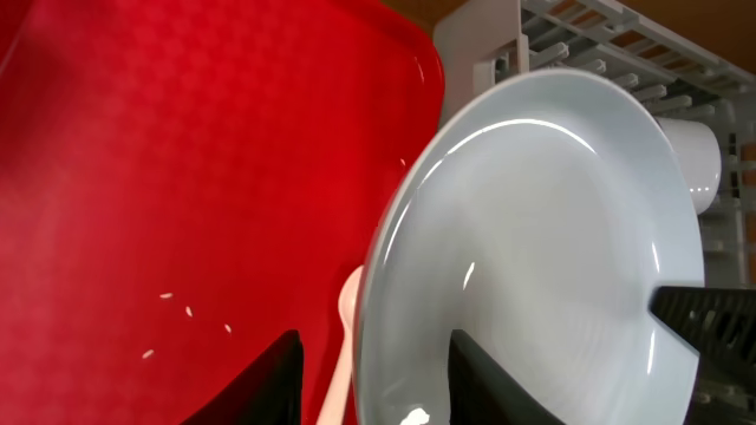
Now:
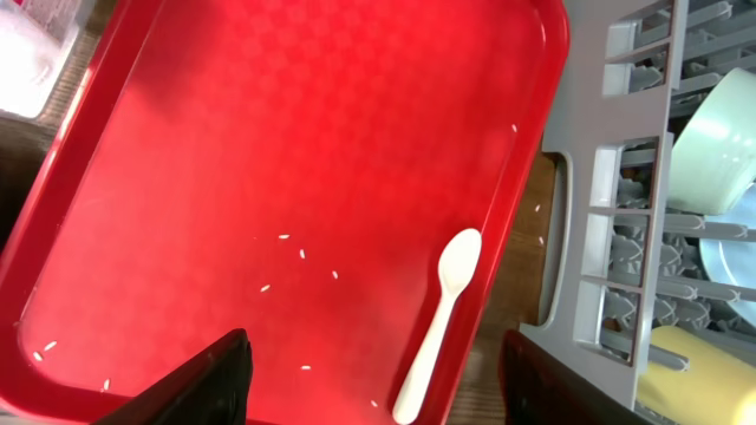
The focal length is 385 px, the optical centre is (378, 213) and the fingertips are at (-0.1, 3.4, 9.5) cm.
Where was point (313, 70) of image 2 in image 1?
[187, 123]
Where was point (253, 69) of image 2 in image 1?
[117, 127]
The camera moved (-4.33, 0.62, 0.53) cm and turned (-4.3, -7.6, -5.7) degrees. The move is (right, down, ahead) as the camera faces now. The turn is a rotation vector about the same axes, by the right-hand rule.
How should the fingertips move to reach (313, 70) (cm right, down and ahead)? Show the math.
Match in image 1: (187, 123)
Lens distortion: small
Corrected for the turn = (187, 123) rotated by (4.3, 7.6, 5.7) degrees = (254, 82)
Shift in x = 254 − 313 = -59 px
Pixels from centre = 254 − 378 = -124 px
Depth = (focal length × move right − pixels from centre × move ahead) / shift = (385 × (-4.33) − (-124) × 0.53) / (-59) = (-1667.05 − (-65.72)) / (-59) = -1601.33 / (-59) = 27.1 cm
Right of the camera = (x − centre x) × depth / focal length = (313 − 378) × 27.1 / 385 = -4.6 cm
Down from the camera = (y − centre y) × depth / focal length = (70 − 213) × 27.1 / 385 = -10.1 cm
Offset = (right, down, depth) − fingertips = (-4.6, -10.1, 27.1) − (-0.1, 3.4, 9.5) = (-4.5, -13.5, 17.6) cm
If I closed now, would that point be between the fingertips? no
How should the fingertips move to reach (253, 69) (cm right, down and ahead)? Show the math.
Match in image 1: (117, 127)
Lens distortion: small
Corrected for the turn = (117, 127) rotated by (4.3, 7.6, 5.7) degrees = (192, 82)
Shift in x = 192 − 253 = -61 px
Pixels from centre = 192 − 378 = -186 px
Depth = (focal length × move right − pixels from centre × move ahead) / shift = (385 × (-4.33) − (-186) × 0.53) / (-61) = (-1667.05 − (-98.58)) / (-61) = -1568.47 / (-61) = 25.7 cm
Right of the camera = (x − centre x) × depth / focal length = (253 − 378) × 25.7 / 385 = -8.3 cm
Down from the camera = (y − centre y) × depth / focal length = (69 − 213) × 25.7 / 385 = -9.6 cm
Offset = (right, down, depth) − fingertips = (-8.3, -9.6, 25.7) − (-0.1, 3.4, 9.5) = (-8.2, -13.0, 16.2) cm
If I closed now, would that point be between the fingertips? no
